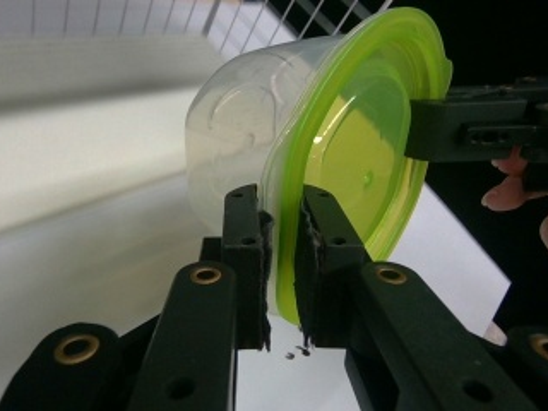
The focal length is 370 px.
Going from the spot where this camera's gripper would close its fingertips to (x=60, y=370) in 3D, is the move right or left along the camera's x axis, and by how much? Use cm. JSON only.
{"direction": "left", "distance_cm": 2.9}

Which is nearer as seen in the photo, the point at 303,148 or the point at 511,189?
the point at 303,148

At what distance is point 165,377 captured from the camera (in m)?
0.047

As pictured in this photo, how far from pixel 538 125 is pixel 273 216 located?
0.115 m

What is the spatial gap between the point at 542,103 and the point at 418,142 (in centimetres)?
5.7

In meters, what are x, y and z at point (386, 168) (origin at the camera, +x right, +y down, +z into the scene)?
(0.049, -0.016, 0.171)

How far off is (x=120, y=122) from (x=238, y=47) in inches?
8.54

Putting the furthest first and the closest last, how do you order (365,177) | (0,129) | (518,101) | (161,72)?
(161,72) > (0,129) > (365,177) > (518,101)

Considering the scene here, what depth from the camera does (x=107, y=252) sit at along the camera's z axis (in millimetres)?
230

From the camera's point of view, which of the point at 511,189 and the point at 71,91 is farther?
the point at 71,91

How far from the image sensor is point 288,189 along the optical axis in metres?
0.100

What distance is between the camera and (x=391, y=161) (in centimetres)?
17.1

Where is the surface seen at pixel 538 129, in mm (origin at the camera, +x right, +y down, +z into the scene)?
(99, -29, 148)

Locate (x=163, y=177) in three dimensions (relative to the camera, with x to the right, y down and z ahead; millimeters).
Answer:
(-83, -21, 273)

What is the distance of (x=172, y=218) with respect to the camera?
0.270m

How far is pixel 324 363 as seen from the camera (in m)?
0.269

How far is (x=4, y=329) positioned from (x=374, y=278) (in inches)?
7.80

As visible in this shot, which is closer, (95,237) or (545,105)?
(545,105)

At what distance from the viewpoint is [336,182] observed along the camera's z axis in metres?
0.159

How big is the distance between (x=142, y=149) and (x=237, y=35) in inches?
9.81

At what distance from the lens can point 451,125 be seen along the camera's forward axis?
0.451 ft

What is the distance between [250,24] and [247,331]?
0.490 metres

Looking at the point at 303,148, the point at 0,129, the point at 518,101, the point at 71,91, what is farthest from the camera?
the point at 71,91

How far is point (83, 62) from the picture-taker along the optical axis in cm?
28.9

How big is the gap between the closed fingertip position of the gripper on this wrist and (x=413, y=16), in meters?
0.079

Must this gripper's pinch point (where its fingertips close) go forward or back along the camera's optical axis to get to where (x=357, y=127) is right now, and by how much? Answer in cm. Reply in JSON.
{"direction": "forward", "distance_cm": 4.1}

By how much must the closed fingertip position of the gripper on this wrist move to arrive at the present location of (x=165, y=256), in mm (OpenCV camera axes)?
(-75, 27, 137)
